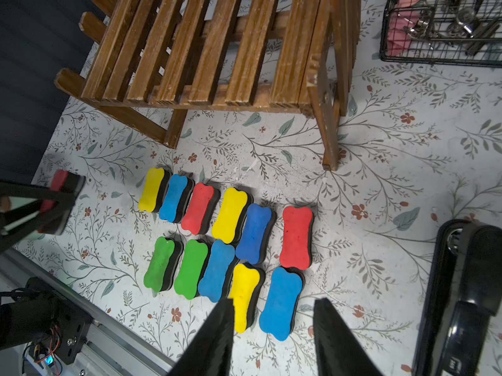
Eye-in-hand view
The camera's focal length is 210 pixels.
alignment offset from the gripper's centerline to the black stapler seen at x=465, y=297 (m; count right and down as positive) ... (0.154, 0.065)
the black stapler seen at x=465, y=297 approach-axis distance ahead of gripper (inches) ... 2.2
